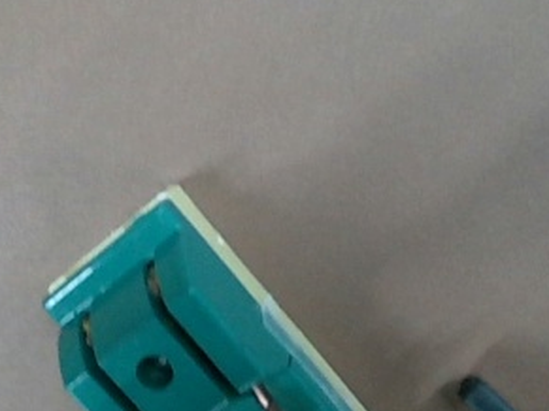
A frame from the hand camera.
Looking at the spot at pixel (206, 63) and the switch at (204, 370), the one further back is the spot at pixel (206, 63).
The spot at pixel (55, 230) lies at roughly 8.2 inches from the camera.
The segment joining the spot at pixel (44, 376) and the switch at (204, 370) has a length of 3.0 inches.
